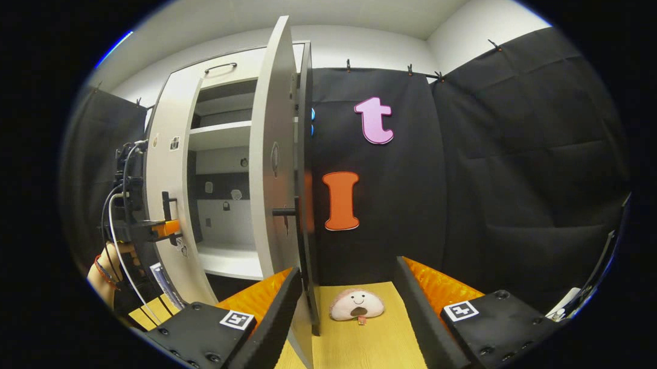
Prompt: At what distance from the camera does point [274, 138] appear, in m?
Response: 0.25 m

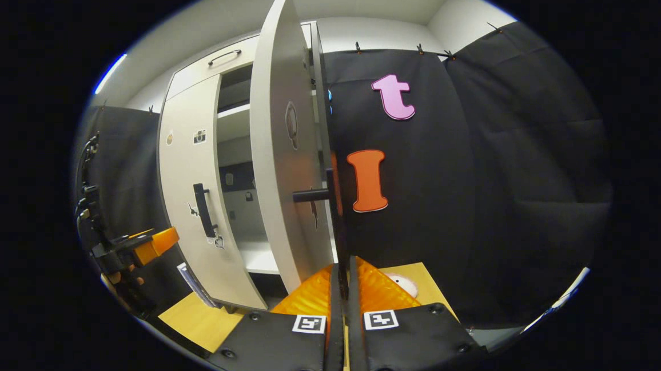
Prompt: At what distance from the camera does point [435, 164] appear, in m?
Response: 0.79 m

